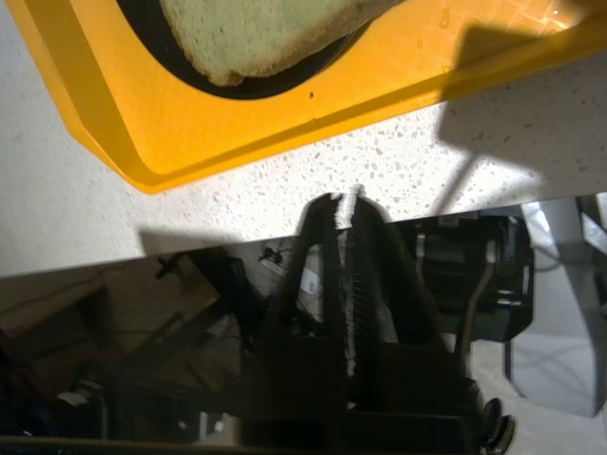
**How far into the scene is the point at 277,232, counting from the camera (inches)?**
12.5 inches.

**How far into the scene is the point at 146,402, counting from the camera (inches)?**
22.9 inches.

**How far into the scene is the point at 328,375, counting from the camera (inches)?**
2.9 inches.

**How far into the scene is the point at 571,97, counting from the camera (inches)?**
7.6 inches.

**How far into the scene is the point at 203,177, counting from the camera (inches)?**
12.3 inches.

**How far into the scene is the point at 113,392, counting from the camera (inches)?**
24.0 inches.

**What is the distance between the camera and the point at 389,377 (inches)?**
2.9 inches.

